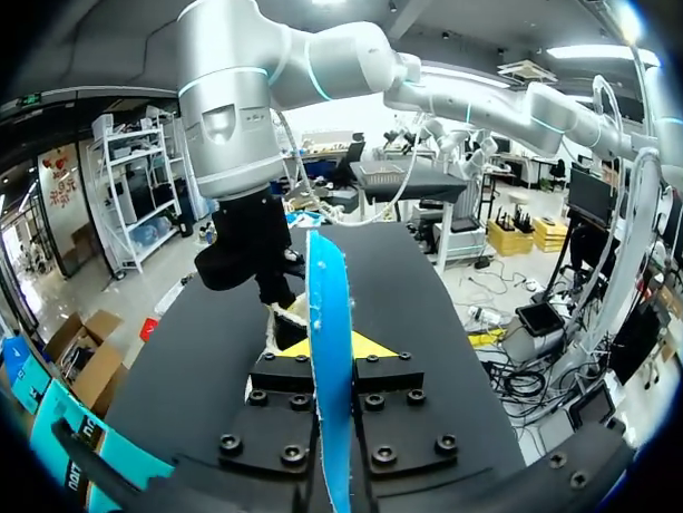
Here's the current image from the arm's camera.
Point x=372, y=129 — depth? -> 4.26 m.
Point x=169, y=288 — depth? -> 1.89 m.
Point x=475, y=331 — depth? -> 1.23 m.
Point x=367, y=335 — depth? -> 0.41 m.
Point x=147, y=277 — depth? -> 2.09 m.
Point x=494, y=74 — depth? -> 3.05 m.
